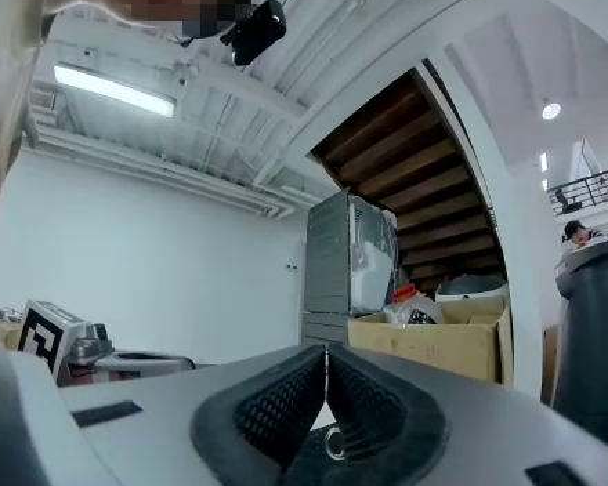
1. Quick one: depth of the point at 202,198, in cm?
298.0 cm
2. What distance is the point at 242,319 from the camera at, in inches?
112.8 in
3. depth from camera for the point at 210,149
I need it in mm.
2451 mm
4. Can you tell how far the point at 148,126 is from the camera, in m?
2.029 m
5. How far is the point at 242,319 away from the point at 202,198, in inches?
73.6 in
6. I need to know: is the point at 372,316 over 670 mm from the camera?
yes
